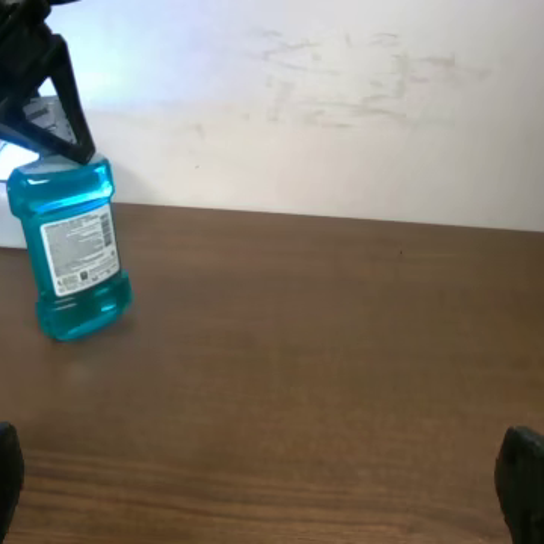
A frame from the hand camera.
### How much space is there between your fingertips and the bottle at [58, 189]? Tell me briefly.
Close to 27.2 cm.

